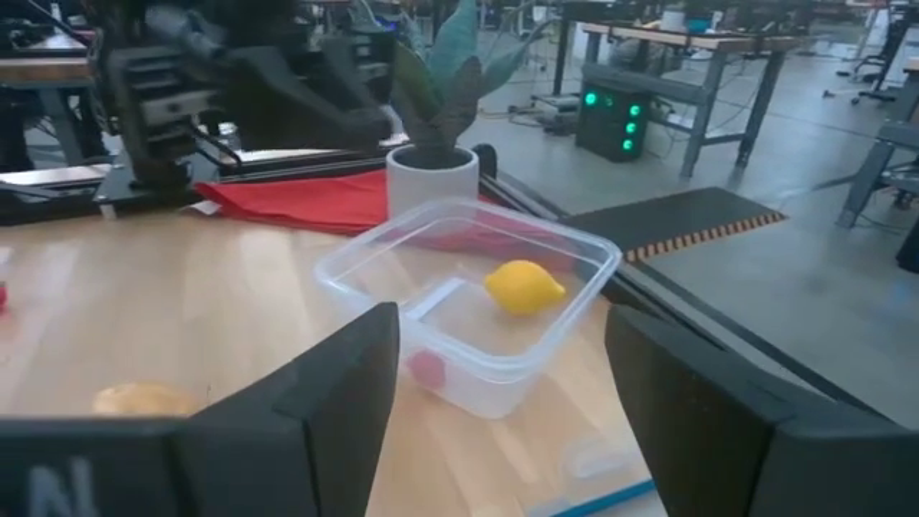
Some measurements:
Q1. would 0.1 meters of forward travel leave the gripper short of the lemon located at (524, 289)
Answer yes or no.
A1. yes

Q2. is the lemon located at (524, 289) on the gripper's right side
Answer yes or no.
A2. yes

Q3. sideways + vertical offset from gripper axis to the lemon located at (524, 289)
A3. right: 0.040 meters, down: 0.096 meters

